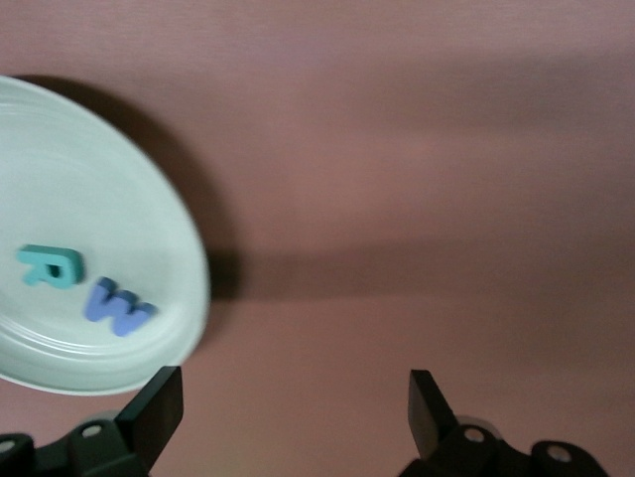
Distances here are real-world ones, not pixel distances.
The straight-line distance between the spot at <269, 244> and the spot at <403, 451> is twenty-one centimetres.
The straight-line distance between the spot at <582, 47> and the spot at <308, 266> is eighteen centimetres.
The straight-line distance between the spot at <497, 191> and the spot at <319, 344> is fifteen centimetres.
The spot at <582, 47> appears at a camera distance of eighteen centimetres.
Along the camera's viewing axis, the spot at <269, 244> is twenty-three centimetres out.
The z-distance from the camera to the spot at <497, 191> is twenty-one centimetres.
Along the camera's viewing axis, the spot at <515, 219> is twenty-two centimetres out.
